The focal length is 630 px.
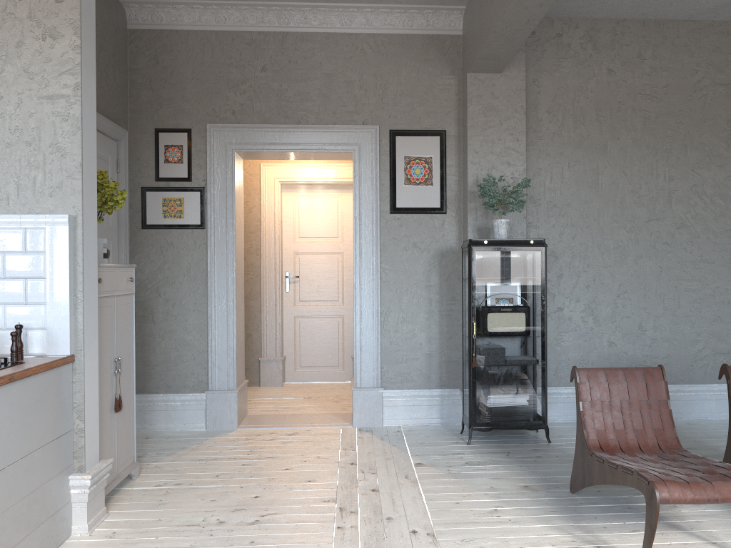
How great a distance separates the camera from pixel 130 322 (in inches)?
148

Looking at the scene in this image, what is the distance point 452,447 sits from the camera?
4443 millimetres

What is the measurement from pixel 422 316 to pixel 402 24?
2.34 m

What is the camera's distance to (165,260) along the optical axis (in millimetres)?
4962

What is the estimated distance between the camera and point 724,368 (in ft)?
11.6

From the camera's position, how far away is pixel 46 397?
9.03 ft

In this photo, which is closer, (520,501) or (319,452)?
(520,501)

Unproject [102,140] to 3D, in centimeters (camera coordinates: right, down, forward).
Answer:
(-201, -92, 437)

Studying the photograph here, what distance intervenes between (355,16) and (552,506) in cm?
385

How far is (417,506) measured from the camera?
10.9ft

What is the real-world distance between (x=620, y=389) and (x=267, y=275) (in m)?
4.29

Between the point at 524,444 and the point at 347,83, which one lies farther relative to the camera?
the point at 347,83

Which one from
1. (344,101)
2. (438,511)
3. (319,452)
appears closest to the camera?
(438,511)

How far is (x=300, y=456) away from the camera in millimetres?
4241

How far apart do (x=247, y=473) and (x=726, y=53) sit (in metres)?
4.96

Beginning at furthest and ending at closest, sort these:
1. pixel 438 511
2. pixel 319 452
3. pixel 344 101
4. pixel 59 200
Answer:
pixel 344 101, pixel 319 452, pixel 438 511, pixel 59 200

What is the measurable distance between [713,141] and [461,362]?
2.78 meters

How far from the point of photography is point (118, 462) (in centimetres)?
357

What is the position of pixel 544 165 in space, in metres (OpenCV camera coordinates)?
(1.23, -0.88, 5.15)

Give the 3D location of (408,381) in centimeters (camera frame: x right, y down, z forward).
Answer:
(13, 87, 509)

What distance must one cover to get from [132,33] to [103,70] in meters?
0.67

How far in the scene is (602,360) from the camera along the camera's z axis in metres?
5.19
